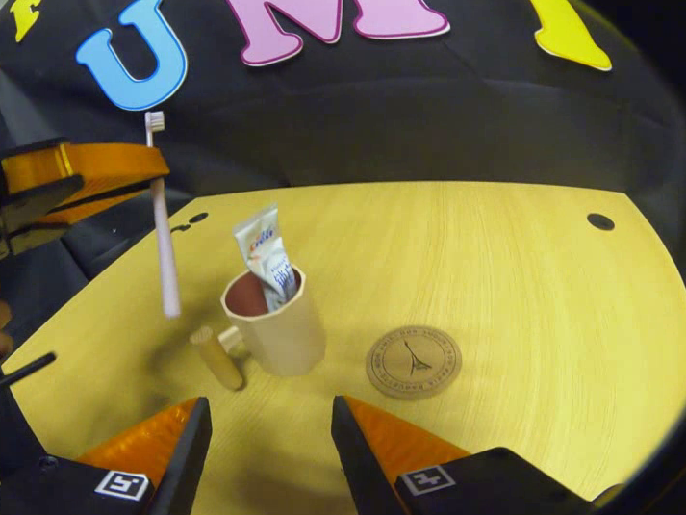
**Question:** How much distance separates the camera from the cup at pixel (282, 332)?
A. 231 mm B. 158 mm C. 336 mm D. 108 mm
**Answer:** A.

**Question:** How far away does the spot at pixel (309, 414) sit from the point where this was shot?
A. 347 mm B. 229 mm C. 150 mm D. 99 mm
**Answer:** B.

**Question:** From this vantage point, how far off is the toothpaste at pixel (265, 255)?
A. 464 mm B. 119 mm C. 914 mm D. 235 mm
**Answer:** D.

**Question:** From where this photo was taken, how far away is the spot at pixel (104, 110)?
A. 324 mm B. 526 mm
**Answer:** B.

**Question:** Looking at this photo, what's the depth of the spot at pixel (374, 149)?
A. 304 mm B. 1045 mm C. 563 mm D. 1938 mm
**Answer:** C.

